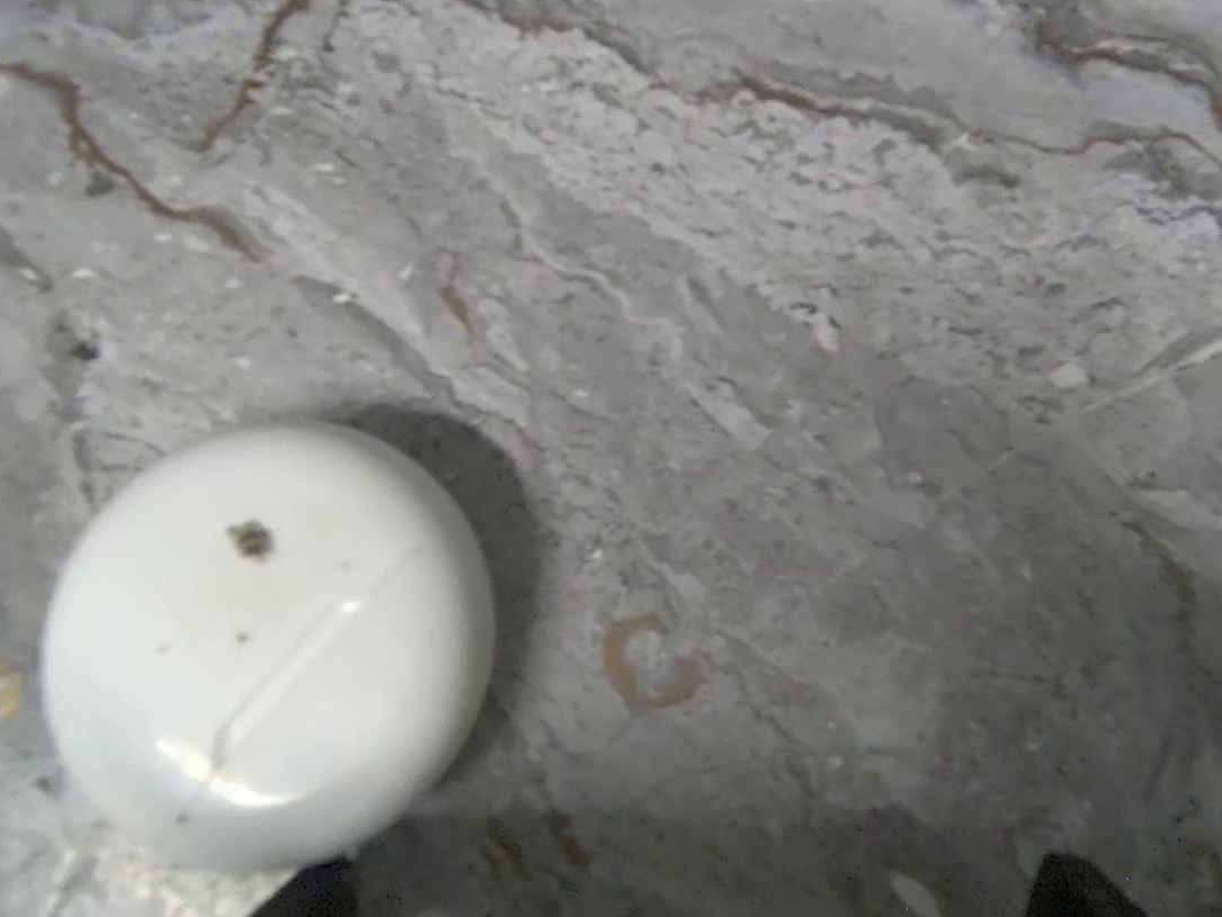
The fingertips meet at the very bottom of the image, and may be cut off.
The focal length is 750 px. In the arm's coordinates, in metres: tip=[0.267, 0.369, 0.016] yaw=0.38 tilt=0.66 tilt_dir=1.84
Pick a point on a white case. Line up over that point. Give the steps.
White case: pixel (267, 644)
Going straight down, the gripper lands at: (684, 883)
Error right in the image ≈ -0.049 m
Error up in the image ≈ 0.030 m
Image right, in the arm's axes = (cos(yaw), sin(yaw)) = (cos(0.38), sin(0.38)) = (0.929, 0.371)
Image up, in the arm's axes = (-sin(yaw), cos(yaw)) = (-0.371, 0.929)
Move = error right · image right + error up · image up = -0.049 · (0.929, 0.371) + 0.030 · (-0.371, 0.929) = (-0.057, 0.010) m
Target = tip + move = (0.267, 0.369) + (-0.057, 0.010) = (0.210, 0.379) m
Length of the move = √((-0.057)² + 0.010²) = 0.058 m
Lined up before moving (within 0.02 m)? 0.058 ≥ 0.02, so no
